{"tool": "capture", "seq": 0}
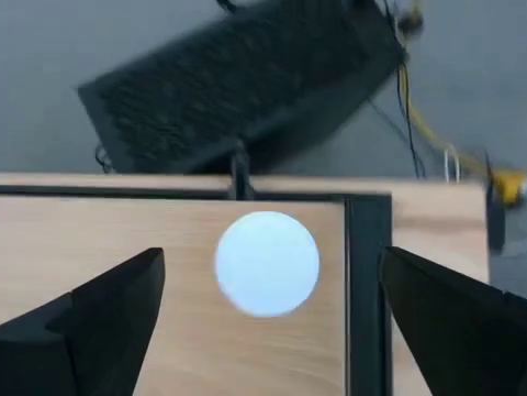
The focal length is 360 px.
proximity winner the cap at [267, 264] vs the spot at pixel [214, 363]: cap at [267, 264]
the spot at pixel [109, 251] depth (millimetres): 206
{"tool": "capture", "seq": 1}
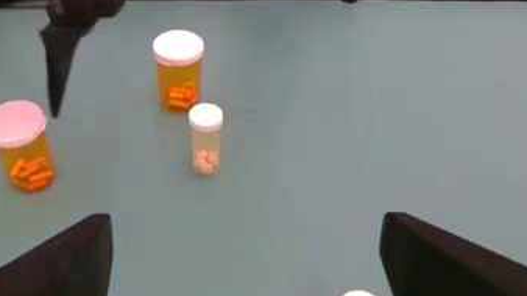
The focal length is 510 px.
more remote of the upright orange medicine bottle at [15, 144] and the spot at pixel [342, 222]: spot at pixel [342, 222]
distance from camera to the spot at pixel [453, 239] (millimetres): 95
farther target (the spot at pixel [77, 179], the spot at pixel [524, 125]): spot at pixel [524, 125]
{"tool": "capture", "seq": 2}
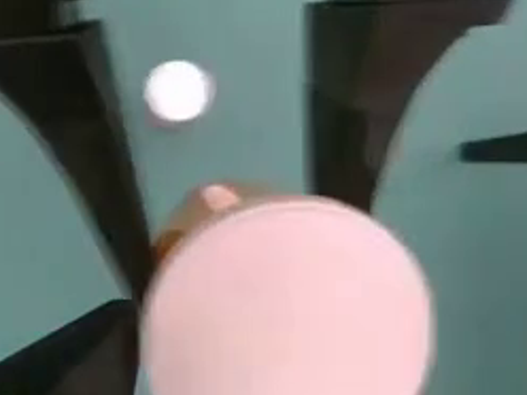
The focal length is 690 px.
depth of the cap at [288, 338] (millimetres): 126
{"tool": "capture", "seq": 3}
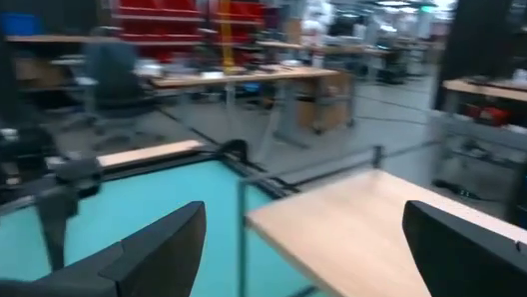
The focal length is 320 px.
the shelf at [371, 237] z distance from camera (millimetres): 261
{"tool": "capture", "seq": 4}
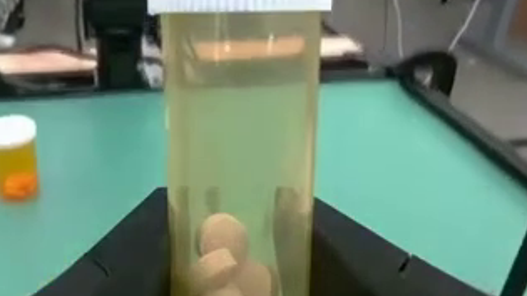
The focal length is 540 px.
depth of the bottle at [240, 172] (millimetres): 75
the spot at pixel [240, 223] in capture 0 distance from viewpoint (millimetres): 152
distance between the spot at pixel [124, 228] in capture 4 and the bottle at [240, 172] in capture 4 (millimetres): 22
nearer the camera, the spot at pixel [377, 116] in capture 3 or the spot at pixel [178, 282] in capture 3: spot at pixel [178, 282] in capture 3
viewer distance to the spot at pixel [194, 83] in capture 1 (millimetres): 453
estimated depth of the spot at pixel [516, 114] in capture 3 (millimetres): 2337
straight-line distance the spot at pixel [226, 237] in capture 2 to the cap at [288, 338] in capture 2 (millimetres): 22
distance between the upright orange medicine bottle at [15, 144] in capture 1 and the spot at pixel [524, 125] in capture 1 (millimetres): 446
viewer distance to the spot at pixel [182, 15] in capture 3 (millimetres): 4348
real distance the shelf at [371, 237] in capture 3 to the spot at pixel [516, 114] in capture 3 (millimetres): 2764
